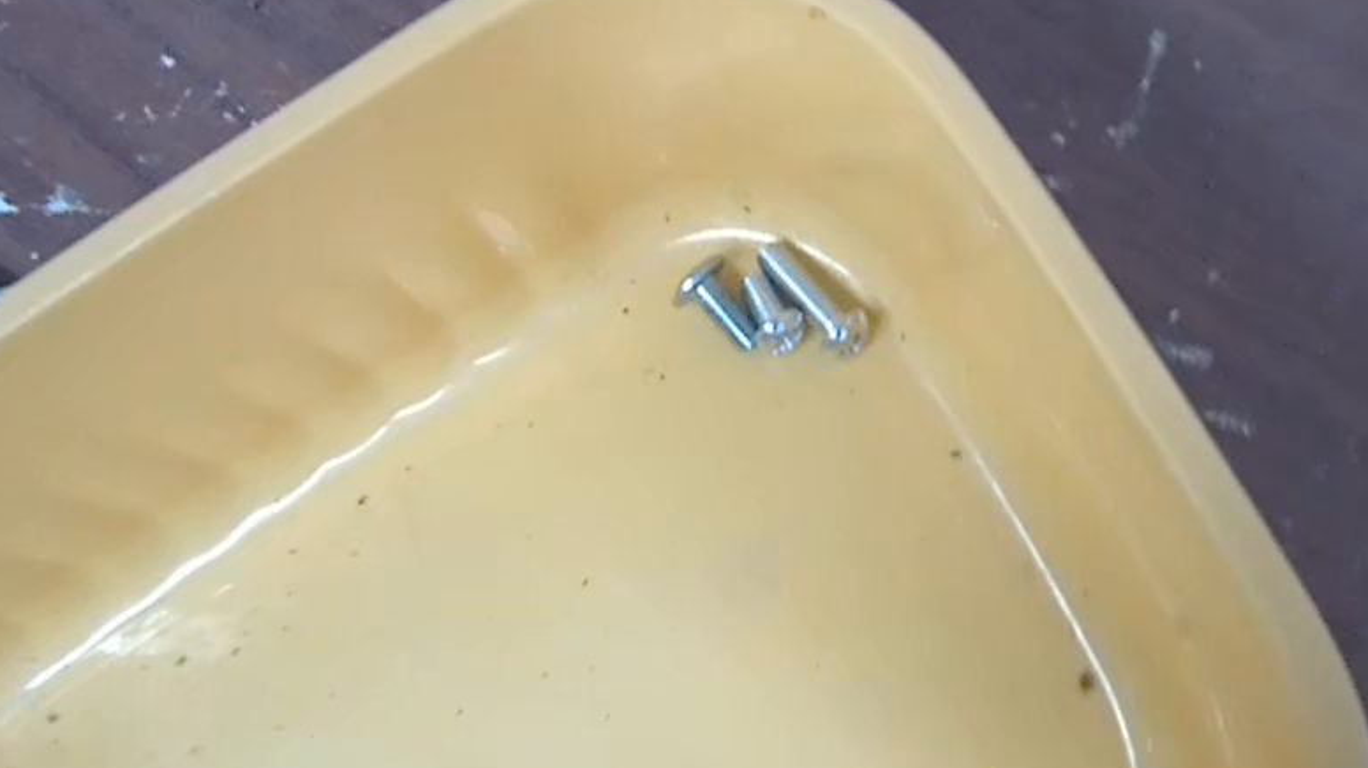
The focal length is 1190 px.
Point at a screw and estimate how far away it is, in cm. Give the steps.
Location: (785, 261)
Opposite edges: (765, 247), (862, 345)
Apparent size = sqrt((862 - 765)^2 + (345 - 247)^2) = 138 px
Actual size ≈ 2.4 cm
Distance from the camera = focal length * actual size / apparent size = 1190 * 2.4 / 138 = 20.7 cm
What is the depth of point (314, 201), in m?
0.17
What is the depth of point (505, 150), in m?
0.18
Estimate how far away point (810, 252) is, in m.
0.21
